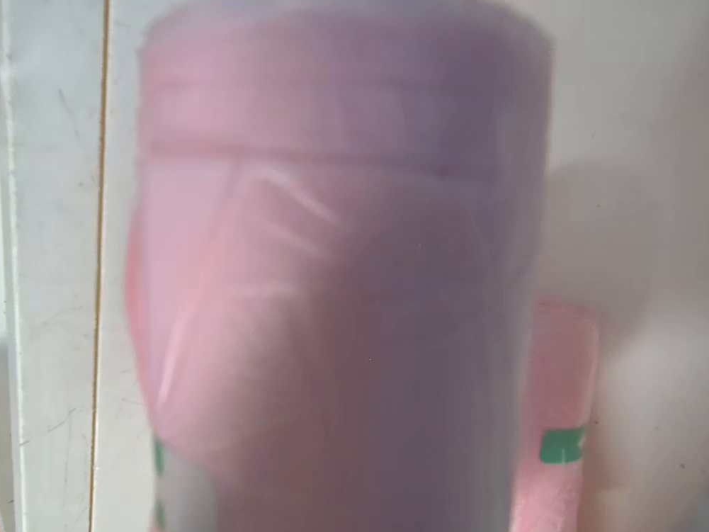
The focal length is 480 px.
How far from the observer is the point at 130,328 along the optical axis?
0.137 metres

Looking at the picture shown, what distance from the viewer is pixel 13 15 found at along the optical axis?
10.3cm

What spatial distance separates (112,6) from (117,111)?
0.021 metres

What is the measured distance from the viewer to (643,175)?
0.159m

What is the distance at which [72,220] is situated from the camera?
12.0 centimetres

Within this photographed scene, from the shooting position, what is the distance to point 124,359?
0.455ft

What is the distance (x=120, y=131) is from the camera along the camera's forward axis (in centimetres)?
12.0

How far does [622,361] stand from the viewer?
161mm

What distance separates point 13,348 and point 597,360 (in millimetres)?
181

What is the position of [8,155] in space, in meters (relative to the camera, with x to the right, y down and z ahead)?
(-0.081, -0.024, 0.109)

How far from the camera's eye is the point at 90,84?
0.114 meters

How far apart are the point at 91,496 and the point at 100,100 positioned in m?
0.117

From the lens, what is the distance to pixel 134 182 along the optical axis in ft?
0.412

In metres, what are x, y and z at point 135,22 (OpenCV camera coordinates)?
(-0.053, -0.053, 0.116)

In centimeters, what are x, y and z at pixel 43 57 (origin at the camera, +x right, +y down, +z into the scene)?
(-7.0, -4.3, 10.7)
